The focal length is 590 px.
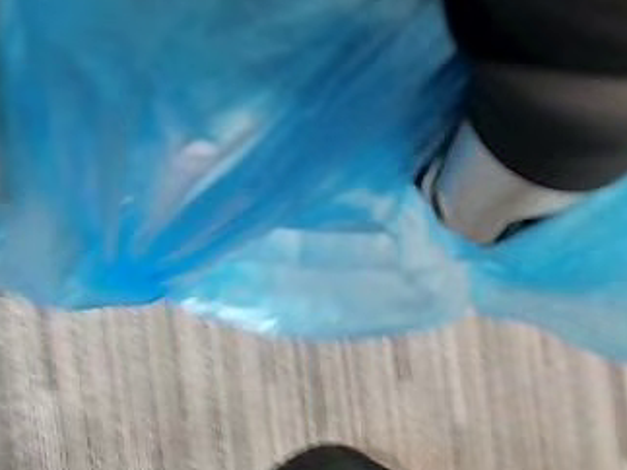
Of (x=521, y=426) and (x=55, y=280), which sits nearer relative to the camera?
(x=55, y=280)

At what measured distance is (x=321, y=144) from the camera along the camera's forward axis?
0.098 m

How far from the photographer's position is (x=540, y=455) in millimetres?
837

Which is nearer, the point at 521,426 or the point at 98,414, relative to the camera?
the point at 98,414

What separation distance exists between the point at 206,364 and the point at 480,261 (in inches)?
22.09

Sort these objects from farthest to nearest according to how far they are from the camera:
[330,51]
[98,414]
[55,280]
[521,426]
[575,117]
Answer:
[521,426]
[98,414]
[55,280]
[330,51]
[575,117]

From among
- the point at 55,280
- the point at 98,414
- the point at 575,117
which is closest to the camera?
the point at 575,117

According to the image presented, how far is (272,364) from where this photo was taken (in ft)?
2.194

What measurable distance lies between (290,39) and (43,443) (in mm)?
594

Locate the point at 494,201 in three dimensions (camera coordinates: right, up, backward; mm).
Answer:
(29, 5, -91)

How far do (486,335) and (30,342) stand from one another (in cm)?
53.3

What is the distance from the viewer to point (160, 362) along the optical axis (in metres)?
0.622

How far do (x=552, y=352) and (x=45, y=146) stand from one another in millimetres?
855

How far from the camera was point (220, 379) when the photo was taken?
2.123 feet

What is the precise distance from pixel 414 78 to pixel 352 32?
1.2cm

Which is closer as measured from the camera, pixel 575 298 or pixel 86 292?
pixel 575 298

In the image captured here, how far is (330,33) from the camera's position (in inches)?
3.39

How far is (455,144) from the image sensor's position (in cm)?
9.1

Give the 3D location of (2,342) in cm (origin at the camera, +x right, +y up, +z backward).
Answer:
(-27.1, -9.2, -57.1)

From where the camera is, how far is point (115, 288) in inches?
5.02

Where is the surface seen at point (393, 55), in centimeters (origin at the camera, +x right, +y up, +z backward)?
(1.2, 2.7, -8.7)

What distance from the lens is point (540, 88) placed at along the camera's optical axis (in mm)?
62
